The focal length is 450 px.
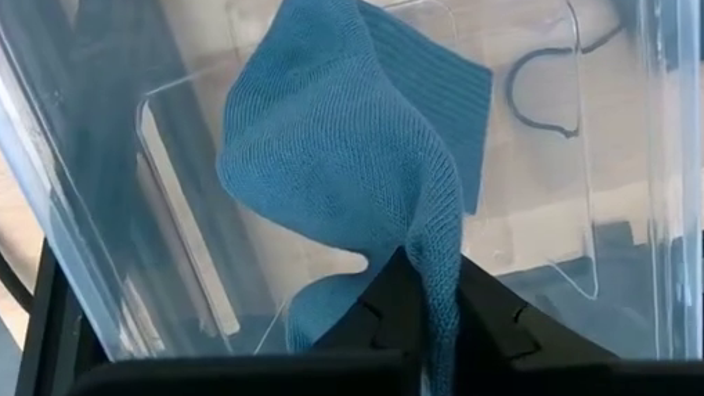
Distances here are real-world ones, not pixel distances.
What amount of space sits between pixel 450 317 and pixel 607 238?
244mm

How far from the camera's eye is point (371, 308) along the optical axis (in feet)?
0.241

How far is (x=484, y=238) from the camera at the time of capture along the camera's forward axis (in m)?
0.289

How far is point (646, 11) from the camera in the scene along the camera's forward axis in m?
0.231

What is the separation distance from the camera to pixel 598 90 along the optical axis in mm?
250

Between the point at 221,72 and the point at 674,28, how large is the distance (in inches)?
10.31

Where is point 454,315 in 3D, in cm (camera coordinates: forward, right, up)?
(8.2, 1.9, -2.1)

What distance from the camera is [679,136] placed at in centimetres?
25.0

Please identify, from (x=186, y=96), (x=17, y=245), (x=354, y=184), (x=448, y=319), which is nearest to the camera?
(x=448, y=319)

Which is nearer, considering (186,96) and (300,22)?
(300,22)

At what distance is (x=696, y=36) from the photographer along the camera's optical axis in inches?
8.78

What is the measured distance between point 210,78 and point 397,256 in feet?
0.726

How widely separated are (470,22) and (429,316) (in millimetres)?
211

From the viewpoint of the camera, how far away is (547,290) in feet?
0.971

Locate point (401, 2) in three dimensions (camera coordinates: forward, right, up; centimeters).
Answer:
(24.9, 2.8, 11.1)

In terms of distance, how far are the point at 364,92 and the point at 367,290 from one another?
6.5 cm

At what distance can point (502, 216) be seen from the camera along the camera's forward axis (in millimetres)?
283

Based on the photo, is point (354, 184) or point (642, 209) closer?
point (354, 184)

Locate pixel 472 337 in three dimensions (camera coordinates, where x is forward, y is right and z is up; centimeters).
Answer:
(7.3, 2.0, -2.3)

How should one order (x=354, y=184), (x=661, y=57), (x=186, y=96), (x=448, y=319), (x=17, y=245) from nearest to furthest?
1. (x=448, y=319)
2. (x=354, y=184)
3. (x=661, y=57)
4. (x=186, y=96)
5. (x=17, y=245)

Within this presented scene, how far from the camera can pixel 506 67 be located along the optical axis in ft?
0.831

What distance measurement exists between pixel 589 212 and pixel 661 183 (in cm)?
4.6

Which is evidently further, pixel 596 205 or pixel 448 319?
pixel 596 205
